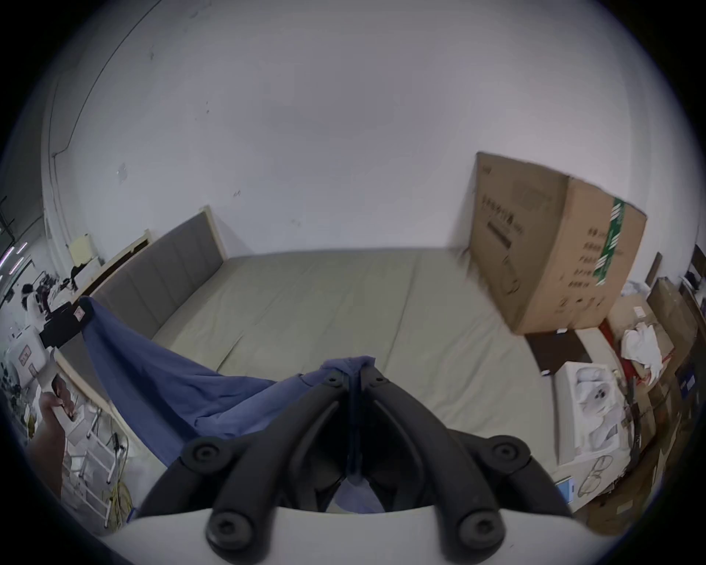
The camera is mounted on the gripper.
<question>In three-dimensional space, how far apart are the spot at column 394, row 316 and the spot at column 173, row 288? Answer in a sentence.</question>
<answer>The Euclidean distance from the spot at column 394, row 316 to the spot at column 173, row 288 measures 42.8 inches.</answer>
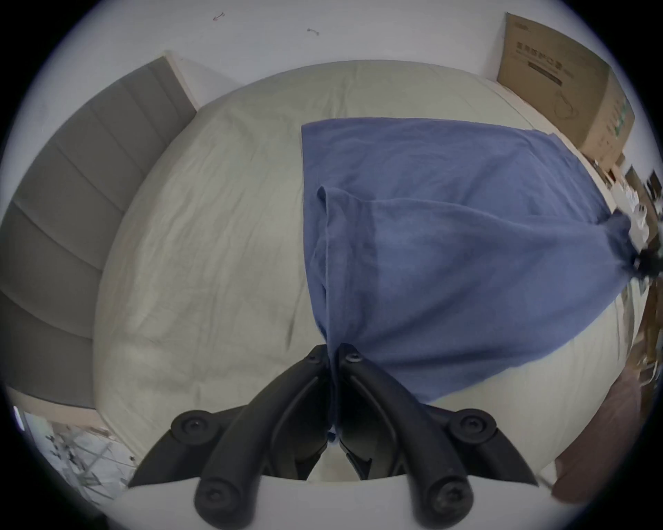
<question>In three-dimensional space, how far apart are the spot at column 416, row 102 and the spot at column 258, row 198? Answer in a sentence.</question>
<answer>The Euclidean distance from the spot at column 416, row 102 to the spot at column 258, row 198 measures 14.2 inches.</answer>
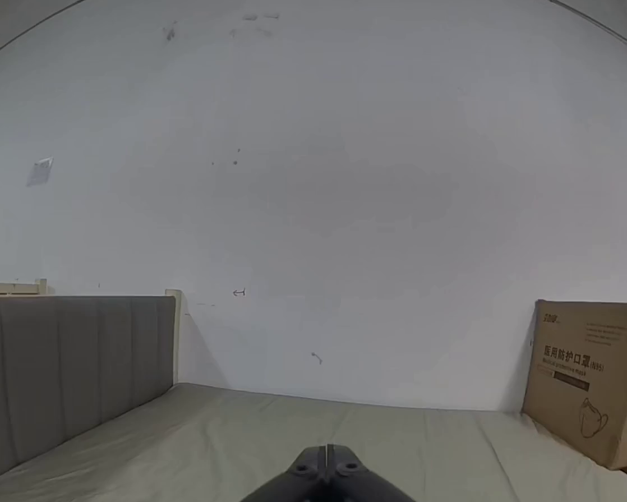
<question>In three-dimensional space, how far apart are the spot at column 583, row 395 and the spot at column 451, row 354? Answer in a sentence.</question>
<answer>The Euclidean distance from the spot at column 583, row 395 to the spot at column 451, row 354 measures 21.4 inches.</answer>
